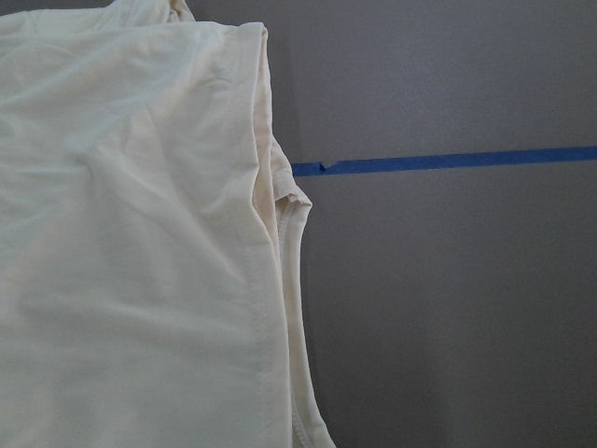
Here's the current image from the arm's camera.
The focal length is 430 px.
measured depth of the spot at (391, 217): 28.1 centimeters
far object the spot at (242, 433) vs the spot at (504, 26): the spot at (504, 26)
the spot at (312, 22) observed depth: 33.5 centimeters
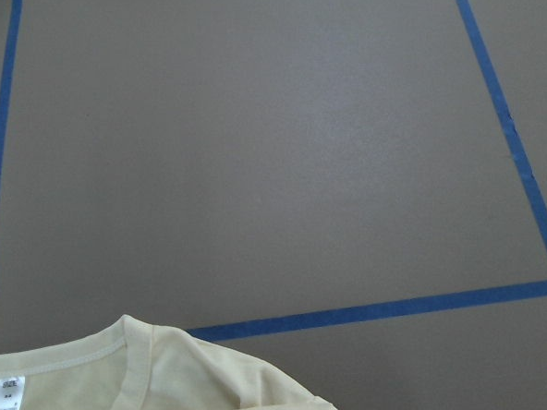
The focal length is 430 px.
measured depth of the spot at (82, 275): 29.9 centimeters
the spot at (338, 256) observed depth: 29.2 centimeters
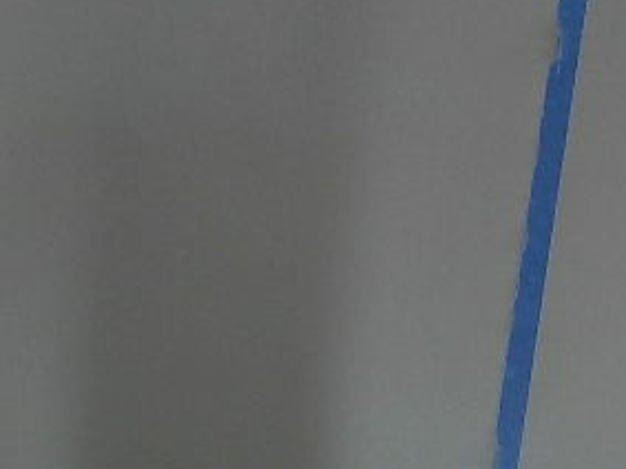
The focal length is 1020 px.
measured depth of the spot at (518, 129): 35.7 centimeters
the spot at (29, 133) observed depth: 37.8 centimeters
